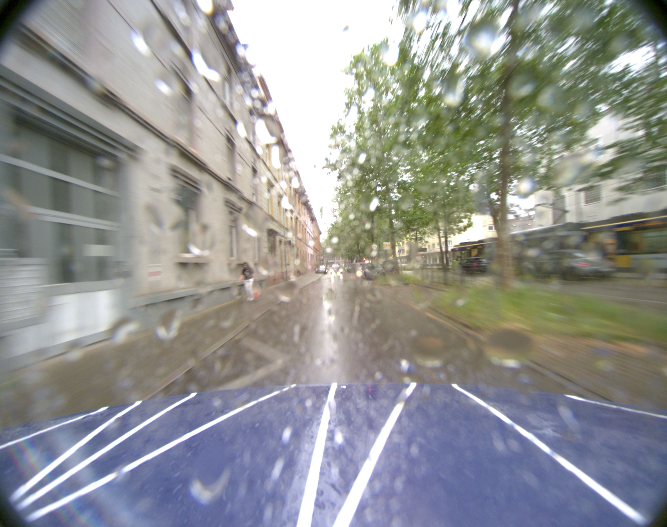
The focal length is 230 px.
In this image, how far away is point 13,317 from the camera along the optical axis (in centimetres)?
327

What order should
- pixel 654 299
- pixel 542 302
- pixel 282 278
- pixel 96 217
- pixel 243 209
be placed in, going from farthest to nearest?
1. pixel 282 278
2. pixel 243 209
3. pixel 654 299
4. pixel 542 302
5. pixel 96 217

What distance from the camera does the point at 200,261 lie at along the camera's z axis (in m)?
7.44

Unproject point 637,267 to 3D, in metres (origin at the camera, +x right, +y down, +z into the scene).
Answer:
(15.18, 0.07, 11.75)

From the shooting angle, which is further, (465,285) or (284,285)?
(284,285)

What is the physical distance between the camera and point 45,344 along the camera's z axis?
3.60 metres

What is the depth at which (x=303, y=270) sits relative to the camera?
3094cm

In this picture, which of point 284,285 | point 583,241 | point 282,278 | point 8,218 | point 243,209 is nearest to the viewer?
point 8,218

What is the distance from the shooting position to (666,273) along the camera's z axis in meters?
10.7

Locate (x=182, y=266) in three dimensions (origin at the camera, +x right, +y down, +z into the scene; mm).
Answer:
(-4129, 6, 6365)

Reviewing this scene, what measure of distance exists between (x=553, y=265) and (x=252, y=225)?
15.7 m

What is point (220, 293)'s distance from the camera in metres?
8.57

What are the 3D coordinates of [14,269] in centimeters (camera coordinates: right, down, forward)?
(-443, 5, 324)

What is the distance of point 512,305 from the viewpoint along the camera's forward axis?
200 inches

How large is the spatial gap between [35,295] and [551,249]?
20559mm

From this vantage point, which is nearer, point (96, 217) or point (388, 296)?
point (96, 217)

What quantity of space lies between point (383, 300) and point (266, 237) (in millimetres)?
8965

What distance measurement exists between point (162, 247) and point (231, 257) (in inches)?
181

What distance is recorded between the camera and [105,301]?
456cm

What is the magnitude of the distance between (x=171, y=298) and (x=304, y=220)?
2960cm

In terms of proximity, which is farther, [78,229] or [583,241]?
[583,241]

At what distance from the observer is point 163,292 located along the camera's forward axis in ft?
19.1

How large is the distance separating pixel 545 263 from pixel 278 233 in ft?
52.2
